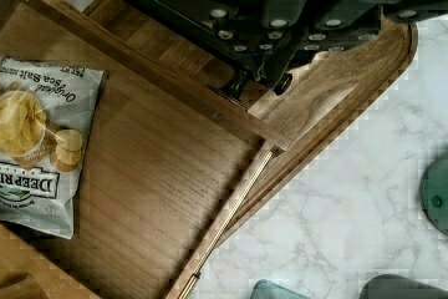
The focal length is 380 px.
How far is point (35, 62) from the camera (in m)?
0.412
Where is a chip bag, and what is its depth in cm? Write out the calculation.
Pixel: (40, 118)
Endpoints: (19, 224), (49, 63)
Apparent size = √((49 − 19)² + (224 − 63)²) = 164 px
Physical size ≈ 17.2 cm
Depth = focal length × physical size ÷ apparent size = 380 × 17.2 ÷ 164 = 39.9 cm
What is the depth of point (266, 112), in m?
0.440
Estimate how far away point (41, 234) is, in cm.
42.4
